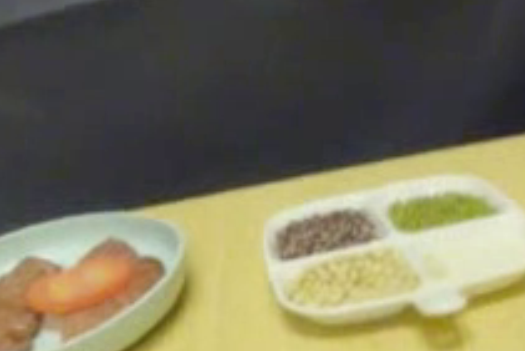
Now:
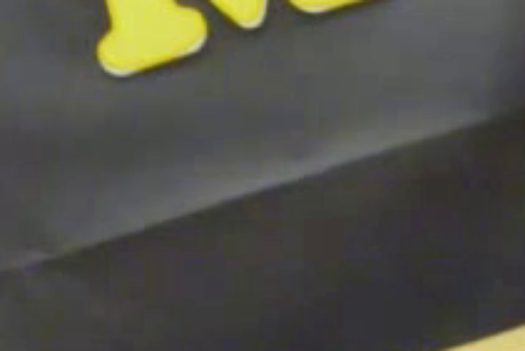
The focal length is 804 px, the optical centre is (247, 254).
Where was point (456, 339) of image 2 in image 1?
[361, 158]
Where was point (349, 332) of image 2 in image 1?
[248, 147]
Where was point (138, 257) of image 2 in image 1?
[28, 52]
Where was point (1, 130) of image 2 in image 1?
out of view
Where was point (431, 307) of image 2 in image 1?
[340, 128]
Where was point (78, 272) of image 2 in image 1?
out of view
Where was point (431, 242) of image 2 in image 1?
[347, 58]
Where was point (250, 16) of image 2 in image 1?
out of view
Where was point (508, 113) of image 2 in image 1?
out of view
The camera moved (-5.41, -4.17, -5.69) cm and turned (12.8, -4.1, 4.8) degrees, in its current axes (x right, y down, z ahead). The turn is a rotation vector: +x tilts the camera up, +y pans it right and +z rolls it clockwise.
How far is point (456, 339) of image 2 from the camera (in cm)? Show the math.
Same point in image 1: (361, 158)
Lens distortion: too large to triangulate
Depth ~ 84.4 cm
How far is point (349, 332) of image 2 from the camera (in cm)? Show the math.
Same point in image 1: (248, 147)
Lens distortion: too large to triangulate
Depth ~ 84.3 cm
